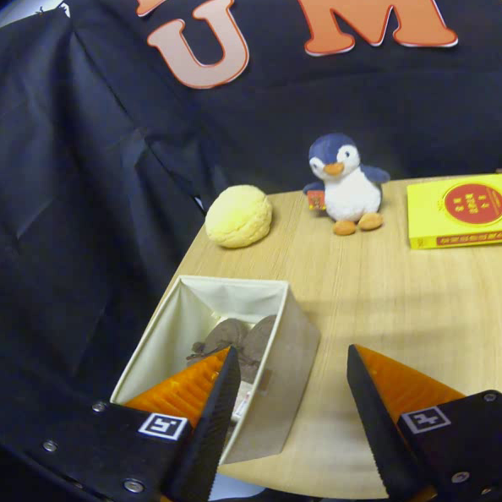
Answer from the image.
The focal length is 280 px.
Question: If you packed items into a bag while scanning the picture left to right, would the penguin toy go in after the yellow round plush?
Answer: yes

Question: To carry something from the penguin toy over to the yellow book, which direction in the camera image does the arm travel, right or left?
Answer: right

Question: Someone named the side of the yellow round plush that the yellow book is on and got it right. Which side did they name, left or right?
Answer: right

